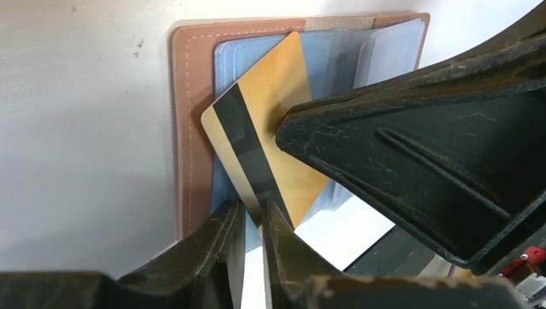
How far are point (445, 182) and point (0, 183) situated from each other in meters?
0.128

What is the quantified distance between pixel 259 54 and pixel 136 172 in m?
0.057

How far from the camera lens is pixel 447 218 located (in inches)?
4.91

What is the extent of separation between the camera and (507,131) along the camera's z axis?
0.109 meters

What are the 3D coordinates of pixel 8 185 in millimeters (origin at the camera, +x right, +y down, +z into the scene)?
(-67, 8, 92)

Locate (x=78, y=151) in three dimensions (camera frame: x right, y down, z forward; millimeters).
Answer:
(-54, -1, 102)

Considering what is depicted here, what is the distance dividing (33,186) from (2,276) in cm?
7.5

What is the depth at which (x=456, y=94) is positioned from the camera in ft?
0.360

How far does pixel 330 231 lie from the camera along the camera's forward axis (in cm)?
23.8

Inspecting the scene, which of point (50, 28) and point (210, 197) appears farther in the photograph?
point (210, 197)

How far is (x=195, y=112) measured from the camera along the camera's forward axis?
0.120 meters

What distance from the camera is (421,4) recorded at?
0.205 m

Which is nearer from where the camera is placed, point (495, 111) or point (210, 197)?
point (495, 111)

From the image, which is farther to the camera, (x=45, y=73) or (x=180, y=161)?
(x=180, y=161)

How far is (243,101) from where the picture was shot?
0.130 meters

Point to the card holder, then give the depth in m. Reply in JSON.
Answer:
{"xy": [192, 84], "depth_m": 0.118}

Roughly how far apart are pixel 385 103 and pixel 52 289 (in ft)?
0.348

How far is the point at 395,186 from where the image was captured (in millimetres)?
127
